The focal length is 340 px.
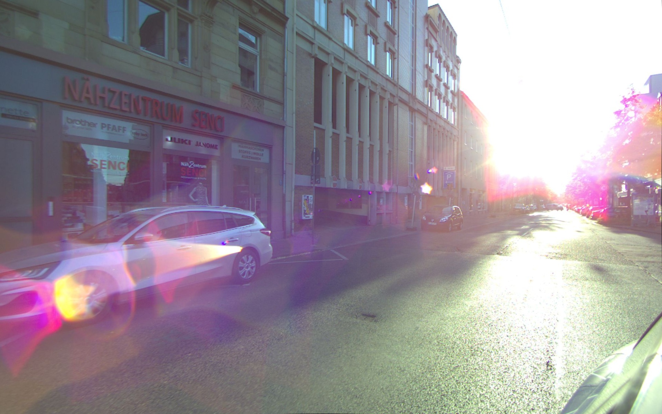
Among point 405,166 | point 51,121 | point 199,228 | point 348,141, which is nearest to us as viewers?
point 199,228

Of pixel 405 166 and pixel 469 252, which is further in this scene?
pixel 405 166

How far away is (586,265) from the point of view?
7.88 meters

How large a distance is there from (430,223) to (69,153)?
17.1 metres

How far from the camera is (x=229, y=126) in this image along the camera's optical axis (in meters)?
11.6

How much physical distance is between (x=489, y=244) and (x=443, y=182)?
21.6 meters

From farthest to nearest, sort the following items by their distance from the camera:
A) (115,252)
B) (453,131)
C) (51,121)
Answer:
(453,131)
(51,121)
(115,252)

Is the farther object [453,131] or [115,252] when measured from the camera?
[453,131]

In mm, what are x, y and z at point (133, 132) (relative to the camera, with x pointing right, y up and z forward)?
(-5203, 1824, 9240)

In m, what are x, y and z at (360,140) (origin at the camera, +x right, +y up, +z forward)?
(1.93, 3.43, 19.68)

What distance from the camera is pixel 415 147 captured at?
26592mm

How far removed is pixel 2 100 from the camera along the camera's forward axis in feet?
23.2

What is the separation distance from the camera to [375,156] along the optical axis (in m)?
20.9

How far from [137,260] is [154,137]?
5812 mm

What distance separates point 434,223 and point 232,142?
12739mm

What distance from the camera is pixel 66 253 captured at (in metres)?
4.27

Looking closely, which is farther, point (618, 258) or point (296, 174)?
point (296, 174)

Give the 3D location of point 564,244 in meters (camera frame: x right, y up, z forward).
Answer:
(8.52, -1.42, 12.25)

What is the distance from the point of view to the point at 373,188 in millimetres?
20780

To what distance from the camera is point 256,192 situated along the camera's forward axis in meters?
14.3

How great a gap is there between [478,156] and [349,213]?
97.2 ft

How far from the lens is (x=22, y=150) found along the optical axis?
7291 mm

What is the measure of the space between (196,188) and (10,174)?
4.80 metres
